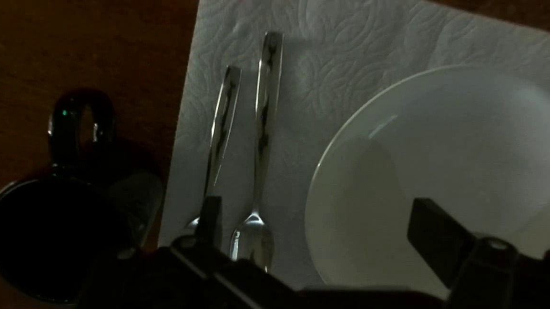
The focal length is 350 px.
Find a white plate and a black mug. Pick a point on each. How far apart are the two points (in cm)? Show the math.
White plate: pixel (446, 141), depth ~ 27.0 cm
Black mug: pixel (77, 211), depth ~ 19.8 cm
Gap across the image ~ 25.3 cm
Depth gap = 27.0 - 19.8 = 7.2 cm
Distance = sqrt(gap across the image**2 + depth gap**2) = sqrt(25.3**2 + 7.2**2) = 26.3 cm
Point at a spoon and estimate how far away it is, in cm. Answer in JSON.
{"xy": [251, 246], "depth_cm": 30.4}
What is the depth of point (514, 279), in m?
0.09
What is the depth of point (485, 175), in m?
0.28
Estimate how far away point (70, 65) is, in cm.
25.4
